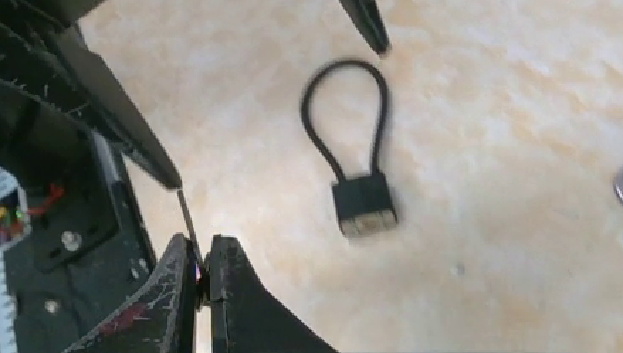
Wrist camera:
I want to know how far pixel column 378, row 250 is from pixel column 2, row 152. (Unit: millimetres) 276
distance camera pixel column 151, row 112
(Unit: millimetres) 499
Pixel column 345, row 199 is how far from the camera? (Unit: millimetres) 374
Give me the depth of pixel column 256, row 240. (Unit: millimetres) 403
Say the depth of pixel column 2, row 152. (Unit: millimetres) 424
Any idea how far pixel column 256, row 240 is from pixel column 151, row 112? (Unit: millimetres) 166
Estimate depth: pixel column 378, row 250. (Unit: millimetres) 372
